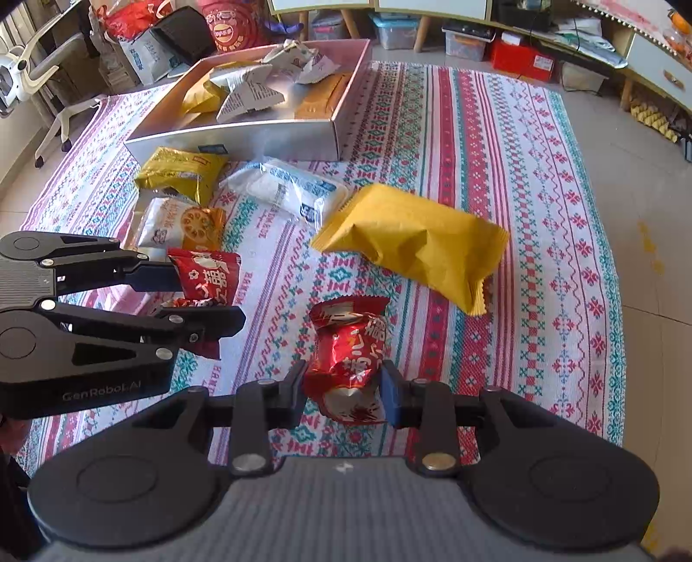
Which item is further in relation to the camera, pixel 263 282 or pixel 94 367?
pixel 263 282

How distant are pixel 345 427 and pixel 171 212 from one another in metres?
0.207

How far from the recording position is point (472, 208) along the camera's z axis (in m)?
0.237

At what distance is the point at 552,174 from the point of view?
24.7 cm

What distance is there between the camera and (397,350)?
0.196m

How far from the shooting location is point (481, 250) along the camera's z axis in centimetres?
17.9

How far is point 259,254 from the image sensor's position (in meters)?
0.237

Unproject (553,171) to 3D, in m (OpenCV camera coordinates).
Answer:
(0.205, -0.120, 0.248)

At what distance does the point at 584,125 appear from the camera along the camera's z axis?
0.739 meters

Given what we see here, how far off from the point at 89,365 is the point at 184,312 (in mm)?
61

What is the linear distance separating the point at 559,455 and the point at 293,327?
0.178 metres

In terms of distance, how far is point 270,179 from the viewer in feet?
0.794

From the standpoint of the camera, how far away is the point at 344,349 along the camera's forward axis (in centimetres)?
13.8

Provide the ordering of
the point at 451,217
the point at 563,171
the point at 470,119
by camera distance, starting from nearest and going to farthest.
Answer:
the point at 451,217 < the point at 563,171 < the point at 470,119

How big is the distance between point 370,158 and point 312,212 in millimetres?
87

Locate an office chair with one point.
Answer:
(39, 78)

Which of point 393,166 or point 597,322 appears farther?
point 393,166

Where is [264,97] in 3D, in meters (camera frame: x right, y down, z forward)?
(-0.087, -0.219, 0.304)
